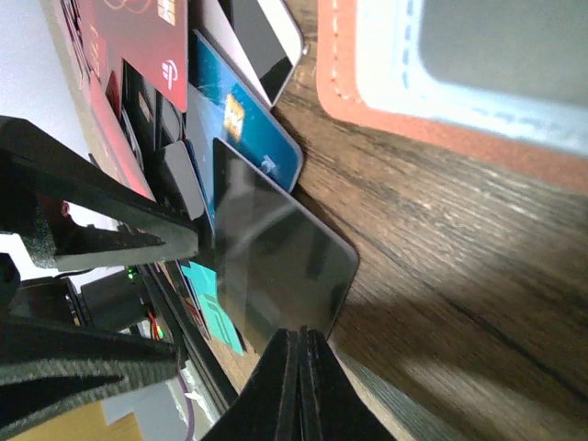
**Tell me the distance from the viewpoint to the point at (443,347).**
2.5 inches

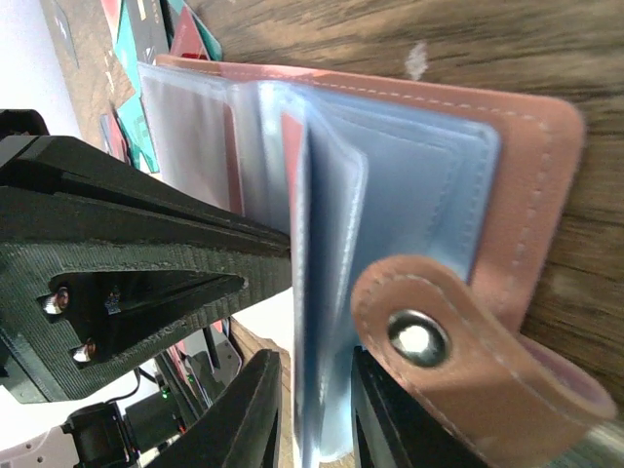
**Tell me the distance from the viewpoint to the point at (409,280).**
2.5 inches

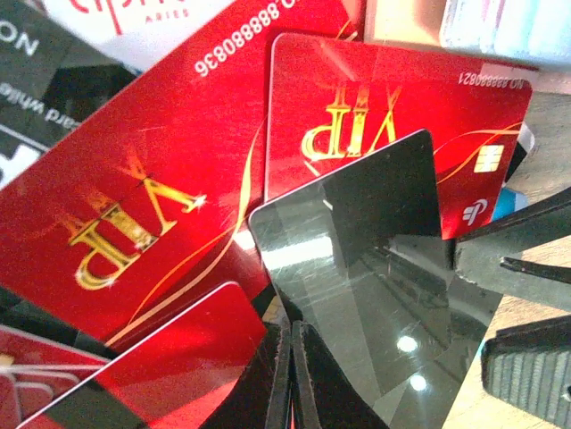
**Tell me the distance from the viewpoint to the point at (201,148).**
2.8 inches

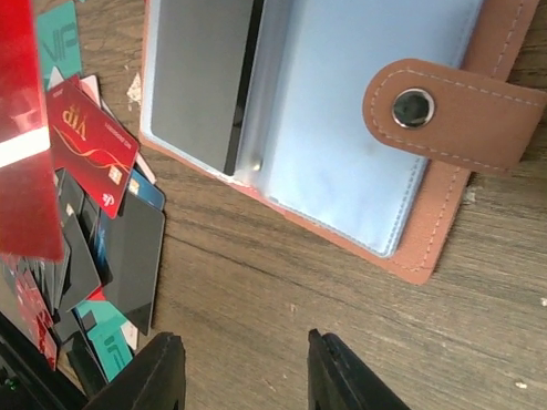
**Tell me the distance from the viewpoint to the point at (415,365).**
6.0 inches

